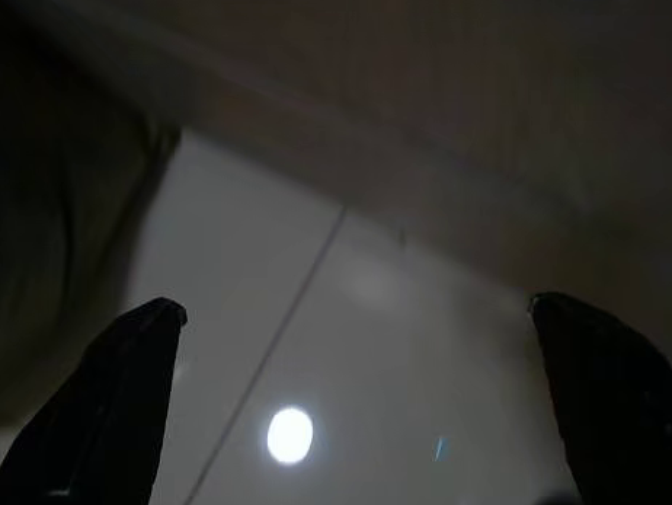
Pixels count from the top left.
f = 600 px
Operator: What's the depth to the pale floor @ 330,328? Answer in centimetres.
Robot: Maybe 65.8 cm.
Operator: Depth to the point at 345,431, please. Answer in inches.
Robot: Maybe 25.3 in.
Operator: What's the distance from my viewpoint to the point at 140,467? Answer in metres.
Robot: Close to 0.084 m.
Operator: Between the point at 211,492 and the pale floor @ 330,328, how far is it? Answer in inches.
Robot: I'd say 8.9 in.
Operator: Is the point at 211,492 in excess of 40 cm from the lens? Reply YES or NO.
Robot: YES.
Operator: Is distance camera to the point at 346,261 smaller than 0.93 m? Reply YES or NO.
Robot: YES.
